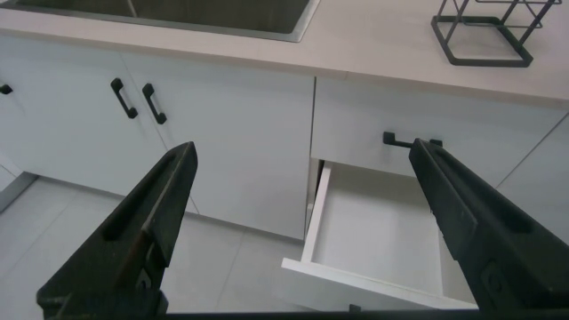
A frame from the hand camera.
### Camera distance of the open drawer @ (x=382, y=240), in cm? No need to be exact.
The open drawer @ (x=382, y=240) sits about 73 centimeters away.

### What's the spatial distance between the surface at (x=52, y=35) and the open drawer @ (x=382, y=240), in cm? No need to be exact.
Around 82 centimeters, point to point.

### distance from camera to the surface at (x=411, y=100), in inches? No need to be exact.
19 inches, roughly.

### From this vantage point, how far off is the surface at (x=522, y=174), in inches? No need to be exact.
Maybe 21 inches.

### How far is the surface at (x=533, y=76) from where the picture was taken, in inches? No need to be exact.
It's about 18 inches away.

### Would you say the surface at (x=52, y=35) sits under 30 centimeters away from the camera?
No.

